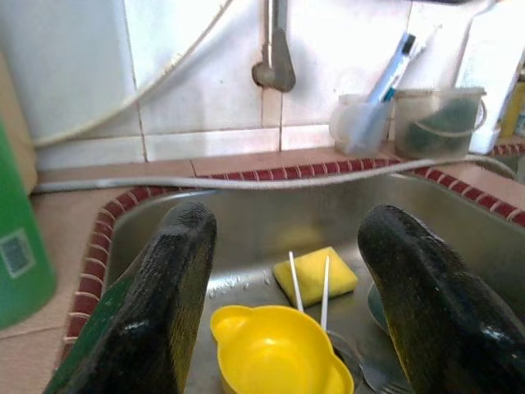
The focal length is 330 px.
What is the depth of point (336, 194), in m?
0.444
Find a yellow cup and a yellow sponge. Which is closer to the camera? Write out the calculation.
Yellow cup: pixel (279, 352), depth ≈ 33.6 cm
Yellow sponge: pixel (316, 275), depth ≈ 44.4 cm
Depths: 33.6 < 44.4
Closer: yellow cup
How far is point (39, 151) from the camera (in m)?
0.386
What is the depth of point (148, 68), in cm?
39.2
